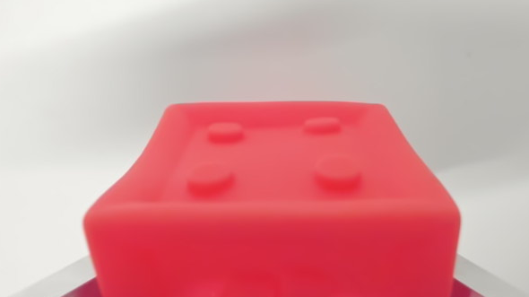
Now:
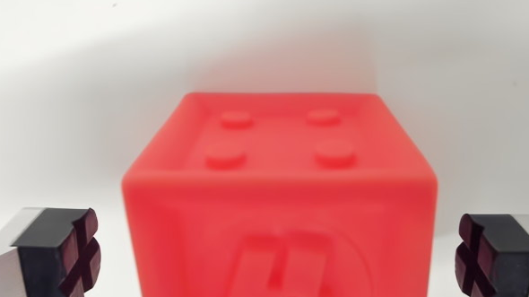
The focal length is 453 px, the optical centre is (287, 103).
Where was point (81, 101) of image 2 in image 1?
[116, 71]
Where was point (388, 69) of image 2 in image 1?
[368, 44]
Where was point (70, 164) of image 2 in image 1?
[107, 124]
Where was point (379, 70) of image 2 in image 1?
[361, 44]
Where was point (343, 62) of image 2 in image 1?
[331, 38]
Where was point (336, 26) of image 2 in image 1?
[325, 8]
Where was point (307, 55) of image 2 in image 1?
[302, 32]
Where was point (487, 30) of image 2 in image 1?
[447, 11]
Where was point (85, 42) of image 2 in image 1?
[121, 22]
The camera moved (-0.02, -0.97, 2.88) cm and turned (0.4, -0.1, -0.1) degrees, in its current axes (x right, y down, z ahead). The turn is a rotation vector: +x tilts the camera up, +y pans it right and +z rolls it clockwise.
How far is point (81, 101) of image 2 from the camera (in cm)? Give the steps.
Match in image 1: (116, 71)
Lens distortion: small
With the camera's turn undone = (116, 71) rotated by (-0.4, 0.1, 0.1) degrees = (117, 74)
Shift in x = 117 - 81 = 36 px
Pixels from centre = 117 - 287 = -170 px
Depth = (focal length · move right - pixels from centre · move ahead) / shift = (453 · (-0.02) - (-170) · 2.88) / 36 = (-9.06 - (-489.6)) / 36 = 480.54 / 36 = 13.3 cm
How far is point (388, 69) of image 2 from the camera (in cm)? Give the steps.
Match in image 1: (368, 44)
Lens distortion: small
With the camera's turn undone = (368, 44) rotated by (-0.4, 0.1, 0.1) degrees = (369, 47)
Shift in y = 47 - 69 = -22 px
Pixels from centre = 47 - 103 = -56 px
Depth = (focal length · move down - pixels from centre · move ahead) / shift = (453 · (-0.97) - (-56) · 2.88) / (-22) = (-439.41 - (-161.28)) / (-22) = -278.13 / (-22) = 12.6 cm
